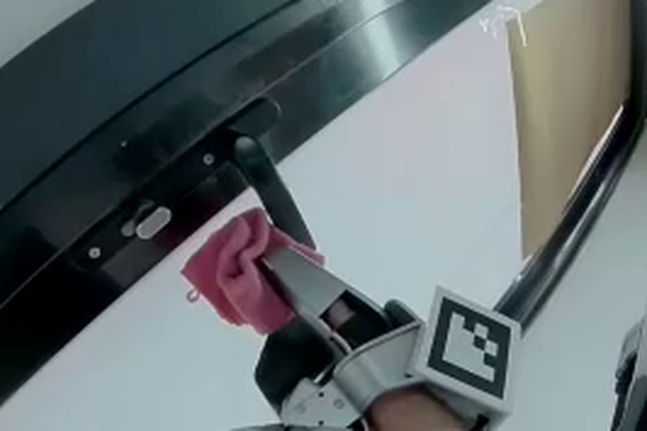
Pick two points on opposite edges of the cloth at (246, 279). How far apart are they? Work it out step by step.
Real size ≈ 8.5 cm
Edges: (219, 315), (284, 233)
Apparent size = √((284 - 219)² + (315 - 233)²) = 105 px
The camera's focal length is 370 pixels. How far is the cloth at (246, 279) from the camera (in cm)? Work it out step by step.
Distance from the camera = focal length · real size / apparent size = 370 · 8.5 / 105 = 30.0 cm
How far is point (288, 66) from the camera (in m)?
0.27
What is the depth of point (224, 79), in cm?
24.4
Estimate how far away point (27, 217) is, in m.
0.20
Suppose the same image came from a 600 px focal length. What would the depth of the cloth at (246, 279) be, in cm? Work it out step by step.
Distance from the camera = focal length · real size / apparent size = 600 · 8.5 / 105 = 48.6 cm
